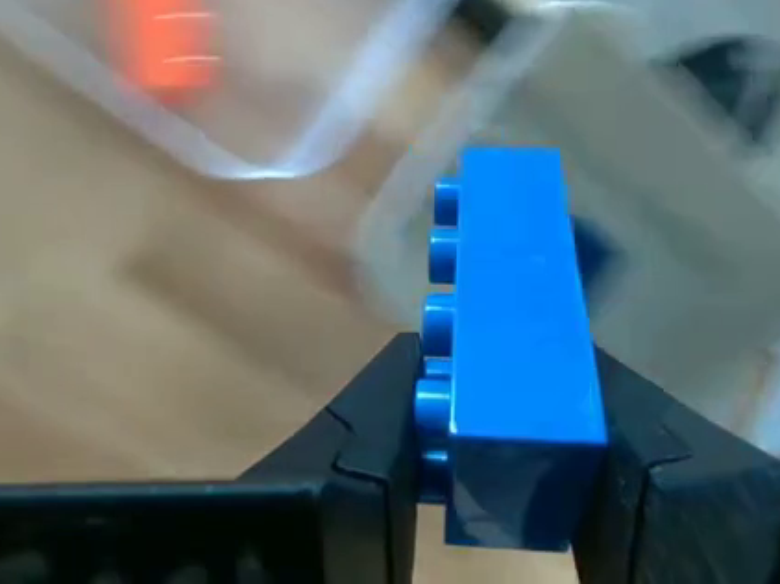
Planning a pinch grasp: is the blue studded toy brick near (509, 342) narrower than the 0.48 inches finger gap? No.
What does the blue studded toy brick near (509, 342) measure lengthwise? 2.6 inches.
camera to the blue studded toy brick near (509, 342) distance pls 3.1 inches.
